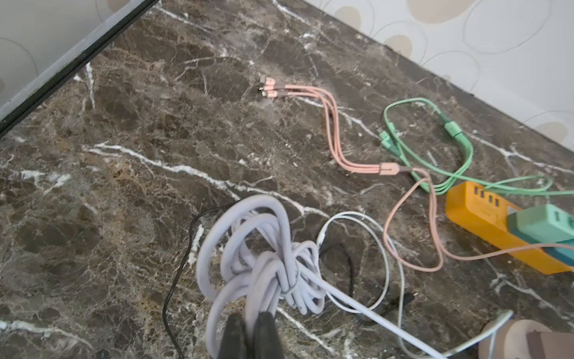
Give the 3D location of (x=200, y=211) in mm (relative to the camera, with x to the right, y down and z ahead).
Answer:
(-94, 33, 277)

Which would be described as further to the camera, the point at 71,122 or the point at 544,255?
the point at 544,255

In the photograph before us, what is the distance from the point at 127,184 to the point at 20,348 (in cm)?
14.9

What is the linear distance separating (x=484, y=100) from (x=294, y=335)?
582 millimetres

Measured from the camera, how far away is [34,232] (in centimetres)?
21.3

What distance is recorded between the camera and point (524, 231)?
36.9 cm

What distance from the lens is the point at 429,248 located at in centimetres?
36.7

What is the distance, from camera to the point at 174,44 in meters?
0.361

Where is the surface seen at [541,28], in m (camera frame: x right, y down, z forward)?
(0.400, -0.225, 0.492)

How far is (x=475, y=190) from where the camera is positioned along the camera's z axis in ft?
1.294

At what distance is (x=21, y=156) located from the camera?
0.762 feet

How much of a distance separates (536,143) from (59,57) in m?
0.798

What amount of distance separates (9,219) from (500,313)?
1.770 feet

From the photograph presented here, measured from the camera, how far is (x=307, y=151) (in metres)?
0.363

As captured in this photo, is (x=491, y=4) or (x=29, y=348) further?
(x=491, y=4)

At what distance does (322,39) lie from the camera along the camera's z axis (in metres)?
0.478

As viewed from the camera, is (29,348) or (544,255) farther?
(544,255)
